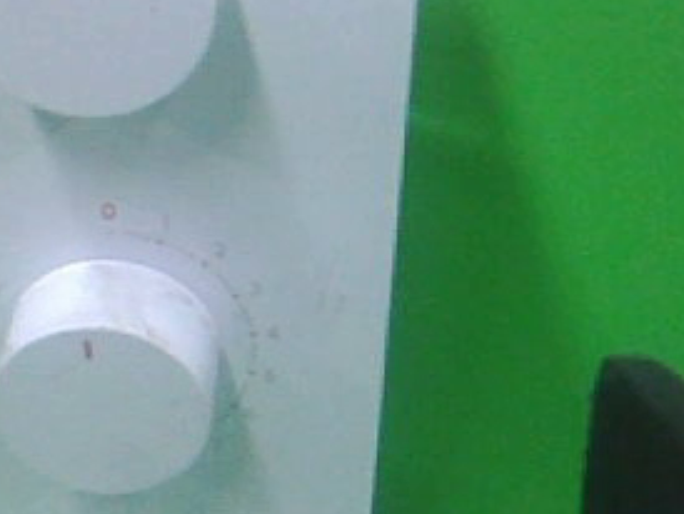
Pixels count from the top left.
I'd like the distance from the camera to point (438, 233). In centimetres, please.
About 40.3 centimetres from the camera.

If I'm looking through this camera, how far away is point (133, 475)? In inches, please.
I'd say 8.1 inches.

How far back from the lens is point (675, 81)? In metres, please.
The camera is 0.497 metres from point (675, 81).

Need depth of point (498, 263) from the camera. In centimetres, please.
Approximately 39.1 centimetres.

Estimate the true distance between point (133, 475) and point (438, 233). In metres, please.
Looks like 0.211 metres.

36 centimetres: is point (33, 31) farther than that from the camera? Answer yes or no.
No.

